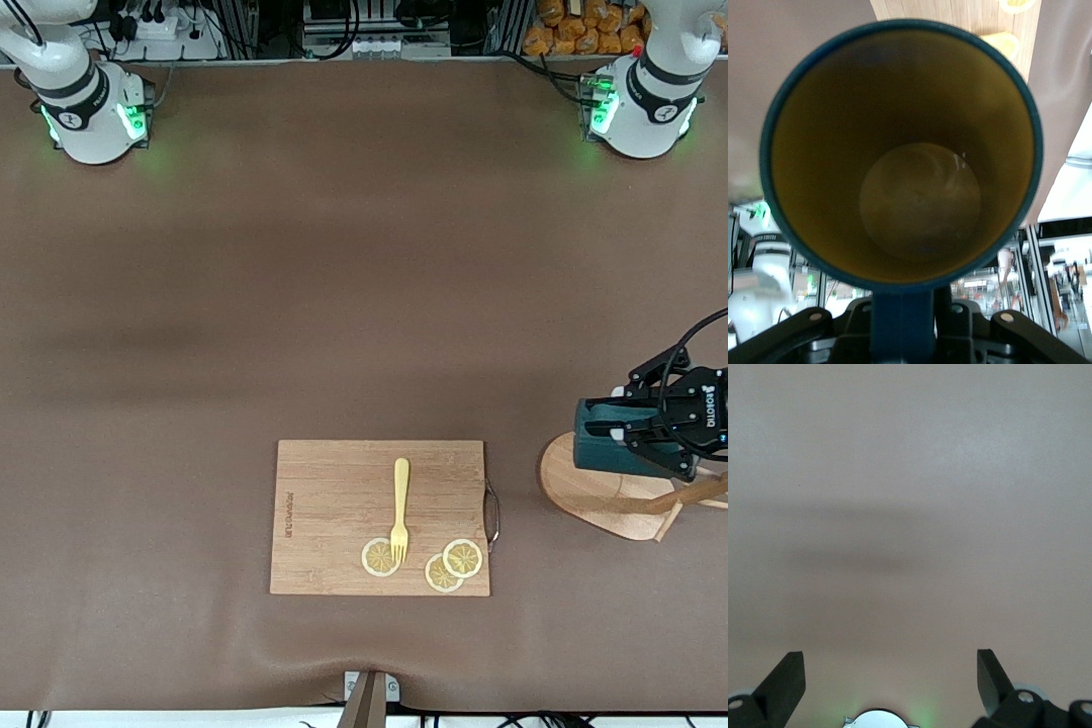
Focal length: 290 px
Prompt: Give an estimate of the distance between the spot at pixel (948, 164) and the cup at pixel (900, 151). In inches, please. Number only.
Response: 1.2

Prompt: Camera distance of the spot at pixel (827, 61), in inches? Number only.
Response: 3.9

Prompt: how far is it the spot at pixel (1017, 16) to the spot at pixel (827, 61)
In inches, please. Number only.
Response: 17.0

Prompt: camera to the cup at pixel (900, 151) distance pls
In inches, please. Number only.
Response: 7.0

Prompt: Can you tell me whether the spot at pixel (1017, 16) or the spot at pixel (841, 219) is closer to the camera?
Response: spot at pixel (841, 219)

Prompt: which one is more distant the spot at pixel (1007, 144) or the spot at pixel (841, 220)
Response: spot at pixel (841, 220)

